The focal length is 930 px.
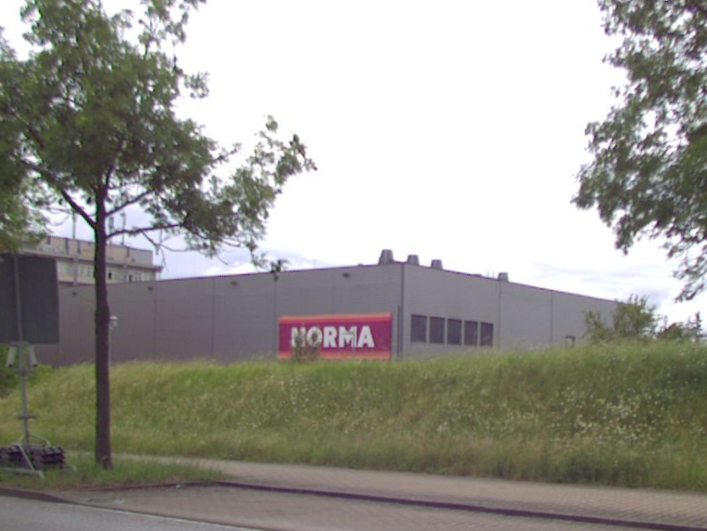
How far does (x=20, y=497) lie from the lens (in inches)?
583

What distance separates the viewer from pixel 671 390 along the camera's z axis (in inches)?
699

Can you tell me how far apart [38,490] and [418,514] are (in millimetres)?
6680

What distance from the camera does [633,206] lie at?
53.9ft

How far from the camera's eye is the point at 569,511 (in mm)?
11518

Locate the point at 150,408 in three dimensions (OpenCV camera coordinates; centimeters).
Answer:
(-624, 427, 2834)

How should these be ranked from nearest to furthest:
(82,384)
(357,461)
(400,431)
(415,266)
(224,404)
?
(357,461)
(400,431)
(224,404)
(82,384)
(415,266)

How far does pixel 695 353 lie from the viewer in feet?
61.8

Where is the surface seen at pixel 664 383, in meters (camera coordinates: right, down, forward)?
(6.14, 2.25, 17.95)

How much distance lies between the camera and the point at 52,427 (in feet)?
95.7

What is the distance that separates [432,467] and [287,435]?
21.6 ft

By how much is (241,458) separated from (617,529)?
1088 centimetres

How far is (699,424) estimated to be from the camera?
628 inches

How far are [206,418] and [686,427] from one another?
1377 centimetres

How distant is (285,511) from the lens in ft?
41.9

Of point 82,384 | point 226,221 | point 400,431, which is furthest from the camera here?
point 82,384

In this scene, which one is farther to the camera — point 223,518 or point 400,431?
point 400,431

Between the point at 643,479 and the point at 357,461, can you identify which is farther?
the point at 357,461

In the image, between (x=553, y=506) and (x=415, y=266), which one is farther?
(x=415, y=266)

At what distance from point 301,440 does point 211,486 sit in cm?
625

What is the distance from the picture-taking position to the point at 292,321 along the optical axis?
78.4 m

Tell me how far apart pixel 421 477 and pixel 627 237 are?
6371mm

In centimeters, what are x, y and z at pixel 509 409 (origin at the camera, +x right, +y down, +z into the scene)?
(333, 297, 1939)
